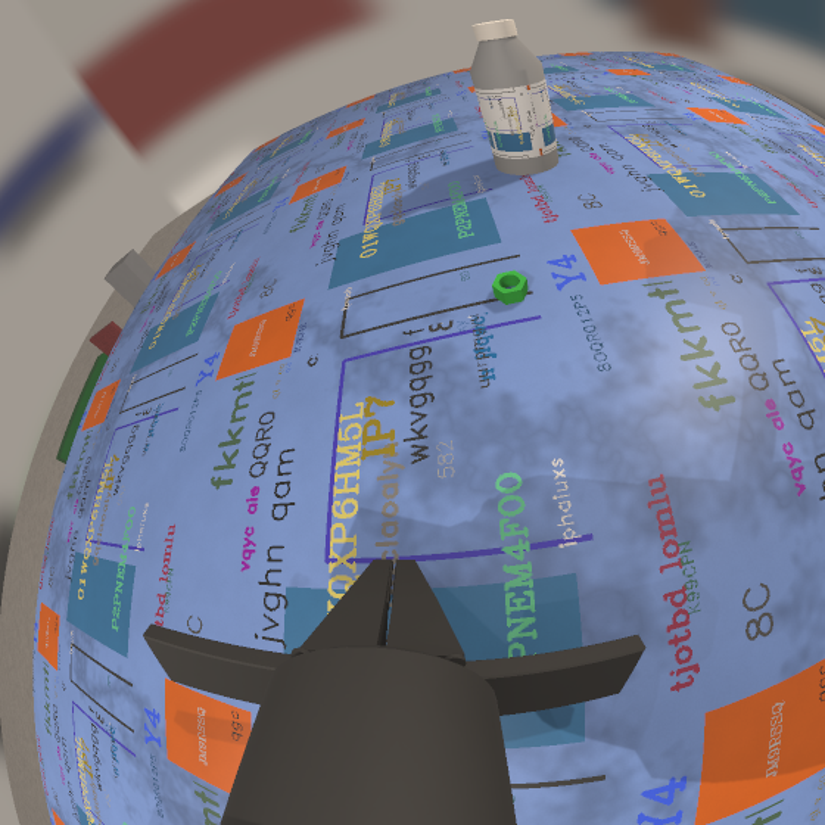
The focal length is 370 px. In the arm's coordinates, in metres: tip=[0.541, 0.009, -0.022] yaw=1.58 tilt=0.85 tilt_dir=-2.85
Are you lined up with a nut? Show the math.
Nut: at (510, 282)
Spot straight below the gripper: (400, 564)
Error right in the picture ~ 0.061 m
Error up in the picture ~ 0.134 m
Picture right, in the arm's axes = (cos(yaw), sin(yaw)) = (cos(1.58), sin(1.58)) = (-0.009, 1.000)
Picture up, in the arm's axes = (-sin(yaw), cos(yaw)) = (-1.000, -0.009)
Move = error right * picture right + error up * picture up = 0.061 * (-0.009, 1.000) + 0.134 * (-1.000, -0.009) = (-0.135, 0.060) m
Target = tip + move = (0.541, 0.009) + (-0.135, 0.060) = (0.406, 0.069) m
Length of the move = sqrt((-0.135)**2 + 0.060**2) = 0.148 m
Lined up (within 0.02 m)? 0.148 >= 0.02, so no
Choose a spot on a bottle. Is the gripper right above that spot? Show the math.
Bottle: at (513, 100)
Spot straight below the gripper: (400, 564)
Error right in the picture ~ 0.102 m
Error up in the picture ~ 0.264 m
Picture right, in the arm's axes = (cos(yaw), sin(yaw)) = (cos(1.58), sin(1.58)) = (-0.009, 1.000)
Picture up, in the arm's axes = (-sin(yaw), cos(yaw)) = (-1.000, -0.009)
Move = error right * picture right + error up * picture up = 0.102 * (-0.009, 1.000) + 0.264 * (-1.000, -0.009) = (-0.265, 0.100) m
Target = tip + move = (0.541, 0.009) + (-0.265, 0.100) = (0.276, 0.109) m
Length of the move = sqrt((-0.265)**2 + 0.100**2) = 0.283 m
Lined up (within 0.02 m)? 0.283 >= 0.02, so no
